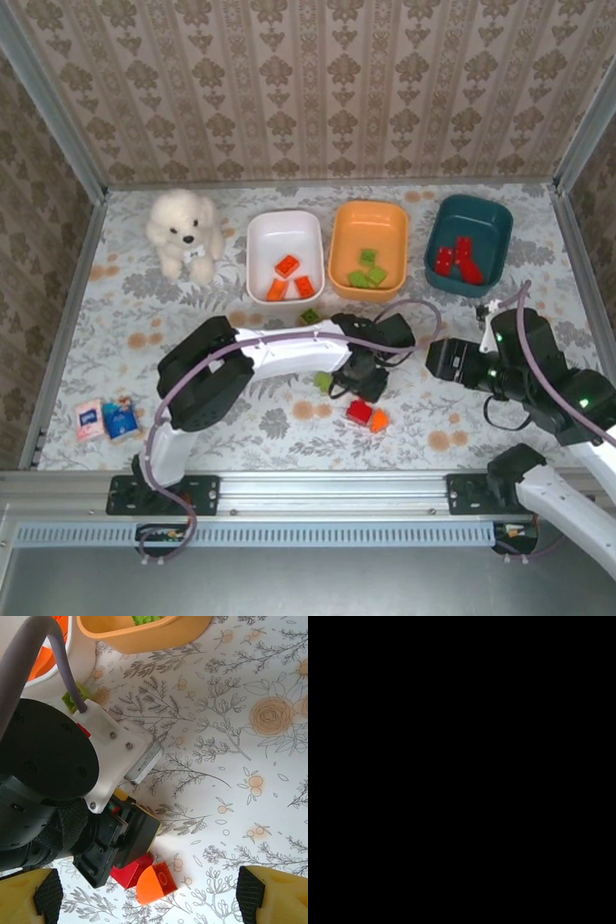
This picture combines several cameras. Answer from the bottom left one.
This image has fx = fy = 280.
Would you need to slide right to line up with the orange lego seen at (158, 881)?
Yes.

is the red lego seen at (128, 873) left of the jaws
Yes.

What is the projected distance from the fingertips to the orange lego seen at (158, 881) along the approach direction in millimetres?
Approximately 132 mm.

